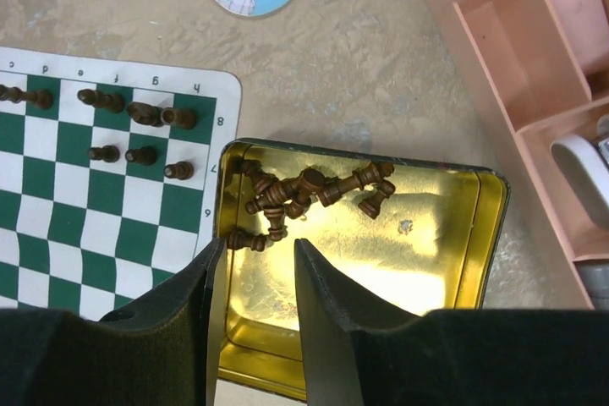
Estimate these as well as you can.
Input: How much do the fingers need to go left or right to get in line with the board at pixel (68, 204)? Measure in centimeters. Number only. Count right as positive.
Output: -17.8
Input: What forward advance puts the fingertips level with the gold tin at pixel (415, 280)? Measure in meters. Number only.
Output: 0.044
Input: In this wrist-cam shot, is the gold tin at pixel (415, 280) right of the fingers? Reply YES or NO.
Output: YES
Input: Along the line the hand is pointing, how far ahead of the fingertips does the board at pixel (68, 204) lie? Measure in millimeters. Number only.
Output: 132
